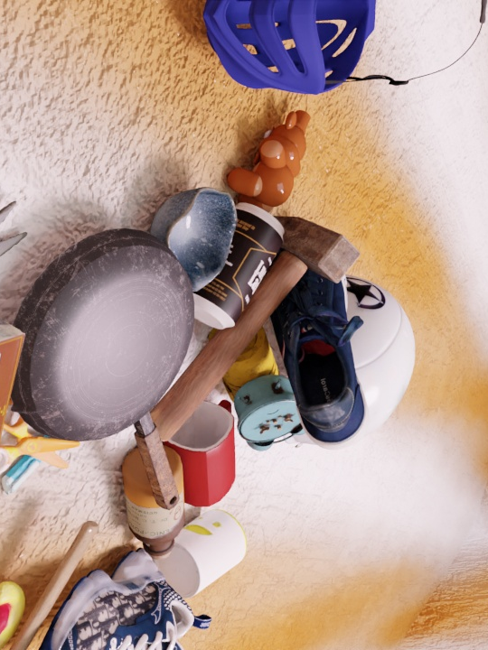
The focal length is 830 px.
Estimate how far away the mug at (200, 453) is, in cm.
101.0
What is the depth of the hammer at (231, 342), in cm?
93.9
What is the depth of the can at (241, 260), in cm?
90.7
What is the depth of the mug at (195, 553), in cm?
110.6
